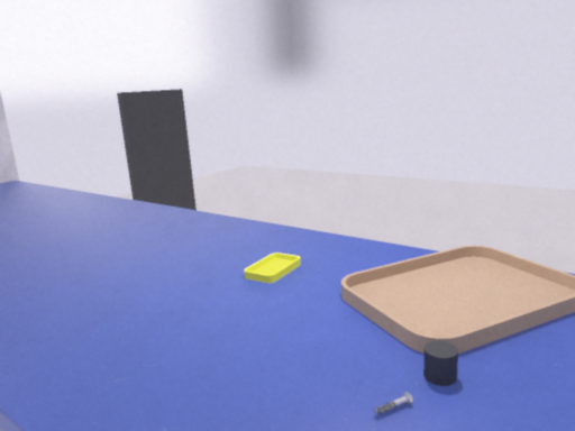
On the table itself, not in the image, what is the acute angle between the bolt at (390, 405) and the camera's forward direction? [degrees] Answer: 65
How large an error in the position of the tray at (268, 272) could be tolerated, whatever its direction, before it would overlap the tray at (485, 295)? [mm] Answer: 105
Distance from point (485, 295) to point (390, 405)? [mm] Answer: 265
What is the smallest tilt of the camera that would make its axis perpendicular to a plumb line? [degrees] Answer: 15
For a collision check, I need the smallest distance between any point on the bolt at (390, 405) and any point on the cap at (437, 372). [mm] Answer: 35
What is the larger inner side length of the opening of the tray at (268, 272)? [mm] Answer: 81
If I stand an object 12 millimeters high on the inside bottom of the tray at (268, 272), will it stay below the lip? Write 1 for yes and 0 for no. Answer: 0
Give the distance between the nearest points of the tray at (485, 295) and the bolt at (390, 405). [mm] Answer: 80
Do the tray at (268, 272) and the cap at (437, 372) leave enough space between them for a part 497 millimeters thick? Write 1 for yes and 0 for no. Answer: 0
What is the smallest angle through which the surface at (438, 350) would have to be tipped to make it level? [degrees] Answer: 1
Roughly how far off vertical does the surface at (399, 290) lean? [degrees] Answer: 90
